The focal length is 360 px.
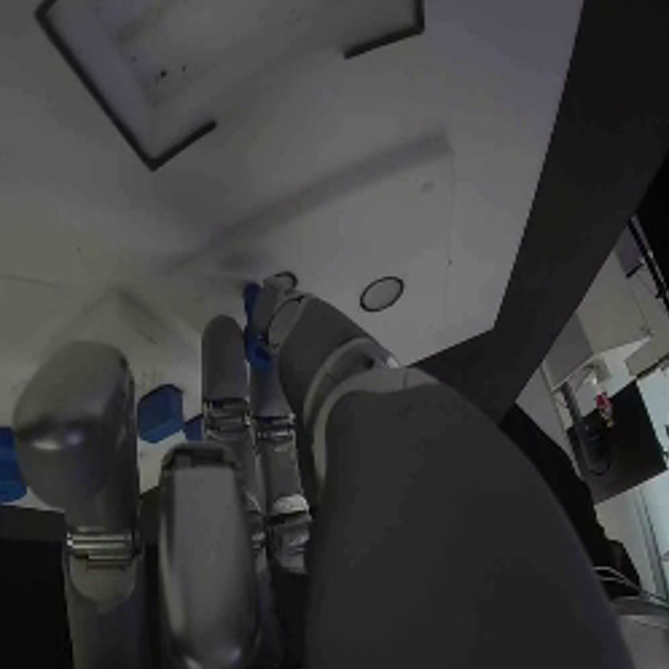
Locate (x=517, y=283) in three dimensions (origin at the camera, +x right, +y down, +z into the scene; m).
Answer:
(0.116, -0.031, 0.219)

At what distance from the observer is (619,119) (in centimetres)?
12.8

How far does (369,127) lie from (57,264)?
104 mm

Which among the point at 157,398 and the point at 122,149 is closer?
the point at 122,149

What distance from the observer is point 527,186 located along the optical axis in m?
0.150

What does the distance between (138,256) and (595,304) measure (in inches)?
67.71

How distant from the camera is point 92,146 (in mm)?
83

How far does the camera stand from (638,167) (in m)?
0.157

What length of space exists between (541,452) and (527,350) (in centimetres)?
119.6

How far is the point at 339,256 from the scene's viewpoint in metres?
0.143

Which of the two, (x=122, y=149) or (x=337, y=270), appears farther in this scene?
(x=337, y=270)

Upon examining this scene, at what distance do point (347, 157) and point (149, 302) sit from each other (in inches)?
3.25

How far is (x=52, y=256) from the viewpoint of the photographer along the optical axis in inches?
3.83

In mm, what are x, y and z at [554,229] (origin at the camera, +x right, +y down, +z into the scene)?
(122, -53, 184)

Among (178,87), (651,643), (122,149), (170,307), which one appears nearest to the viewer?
(178,87)

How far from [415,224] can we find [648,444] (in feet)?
5.473

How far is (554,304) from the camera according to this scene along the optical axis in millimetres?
266

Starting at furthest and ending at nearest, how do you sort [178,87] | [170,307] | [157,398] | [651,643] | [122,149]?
[651,643] → [157,398] → [170,307] → [122,149] → [178,87]

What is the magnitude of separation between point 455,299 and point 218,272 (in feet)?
0.448

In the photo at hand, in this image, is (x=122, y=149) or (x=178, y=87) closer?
(x=178, y=87)

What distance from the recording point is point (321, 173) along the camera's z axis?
0.116 m

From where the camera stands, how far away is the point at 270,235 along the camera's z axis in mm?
123

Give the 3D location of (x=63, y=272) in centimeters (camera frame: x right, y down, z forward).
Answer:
(-9.0, -2.2, 10.4)
